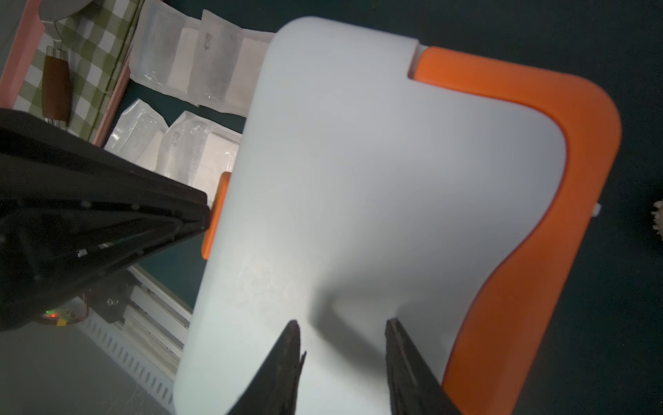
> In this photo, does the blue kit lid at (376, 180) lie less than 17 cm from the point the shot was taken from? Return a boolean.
True
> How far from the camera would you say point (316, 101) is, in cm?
Around 10.7 cm.
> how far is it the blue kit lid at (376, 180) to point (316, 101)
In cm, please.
About 4.4 cm, straight-line.
